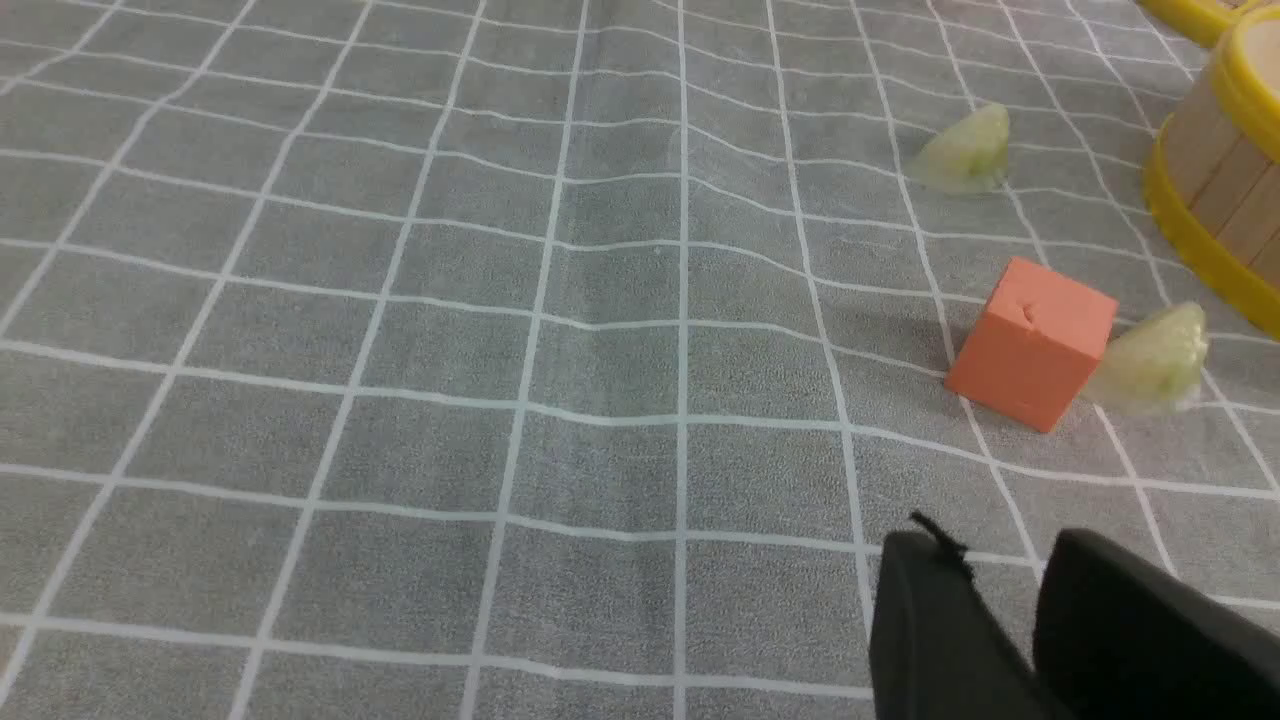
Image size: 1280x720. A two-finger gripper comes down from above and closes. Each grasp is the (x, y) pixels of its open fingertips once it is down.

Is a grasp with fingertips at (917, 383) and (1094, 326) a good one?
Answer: Yes

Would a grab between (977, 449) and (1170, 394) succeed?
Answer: No

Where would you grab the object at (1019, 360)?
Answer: [[934, 321], [1105, 402]]

